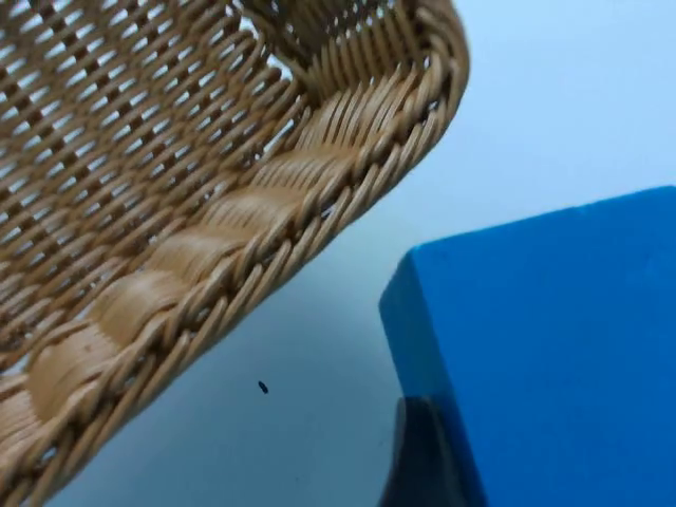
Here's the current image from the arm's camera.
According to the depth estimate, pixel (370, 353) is 33 centimetres from the camera.
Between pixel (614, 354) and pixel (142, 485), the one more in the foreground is pixel (614, 354).
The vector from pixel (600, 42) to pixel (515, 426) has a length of 35 centimetres.
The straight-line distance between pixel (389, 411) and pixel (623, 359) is 22 centimetres.
